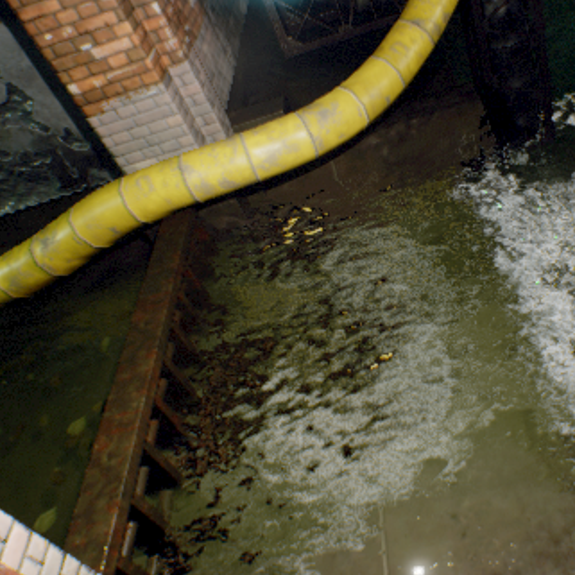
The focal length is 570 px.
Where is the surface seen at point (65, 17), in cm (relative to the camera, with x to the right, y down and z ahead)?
(-149, -188, 409)

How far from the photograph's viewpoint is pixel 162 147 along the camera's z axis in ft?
15.6

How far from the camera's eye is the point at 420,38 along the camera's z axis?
4628 mm

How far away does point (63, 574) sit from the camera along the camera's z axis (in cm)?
231

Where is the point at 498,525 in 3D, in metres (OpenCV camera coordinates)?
(1.02, 1.13, 2.73)

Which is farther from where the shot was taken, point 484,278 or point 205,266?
point 205,266

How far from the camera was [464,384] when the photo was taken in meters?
3.69

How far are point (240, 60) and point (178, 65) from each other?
214 centimetres

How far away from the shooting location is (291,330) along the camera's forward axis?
447 cm

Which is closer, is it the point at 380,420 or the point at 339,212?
the point at 380,420

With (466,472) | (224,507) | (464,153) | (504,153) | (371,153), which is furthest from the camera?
(504,153)

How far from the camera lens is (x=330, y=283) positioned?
15.3 feet

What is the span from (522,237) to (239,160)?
2329mm

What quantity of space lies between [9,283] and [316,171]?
2731 mm

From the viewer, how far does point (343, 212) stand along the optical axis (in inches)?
196

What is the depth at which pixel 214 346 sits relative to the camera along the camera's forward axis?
4.63 m

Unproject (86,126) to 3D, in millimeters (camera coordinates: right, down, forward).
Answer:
(-1753, -1479, 5422)

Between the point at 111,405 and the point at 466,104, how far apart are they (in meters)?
3.73

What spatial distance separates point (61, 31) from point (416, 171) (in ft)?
9.47

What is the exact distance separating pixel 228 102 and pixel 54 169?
5.63 ft

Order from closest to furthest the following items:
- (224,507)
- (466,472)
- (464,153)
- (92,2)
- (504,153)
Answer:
(466,472), (224,507), (92,2), (464,153), (504,153)

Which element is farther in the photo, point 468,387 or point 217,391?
point 217,391

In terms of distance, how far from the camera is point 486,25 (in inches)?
218
